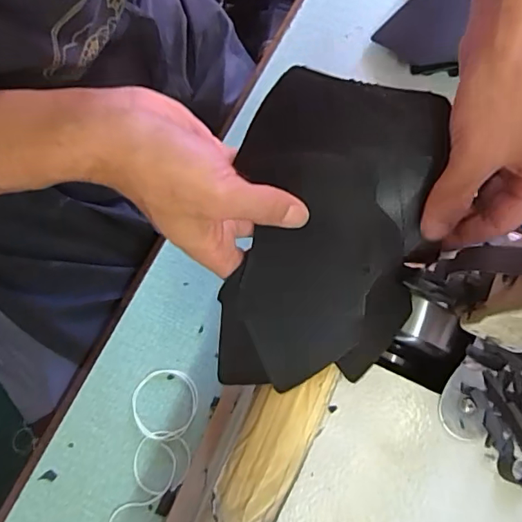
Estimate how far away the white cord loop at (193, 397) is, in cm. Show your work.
Opposite edges: (164, 369), (164, 441)
True size ≈ 6.4 cm
Apparent size = 441 - 369 = 72 px
Focal length ≈ 480 px
Depth = focal length * true size / apparent size = 480 * 6.4 / 72 = 42.7 cm
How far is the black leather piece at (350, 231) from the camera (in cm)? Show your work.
Opposite edges: (334, 76), (283, 391)
True size ≈ 19.9 cm
Apparent size = sqrt((334 - 283)^2 + (391 - 76)^2) = 319 px
Depth = focal length * true size / apparent size = 480 * 19.9 / 319 = 29.9 cm
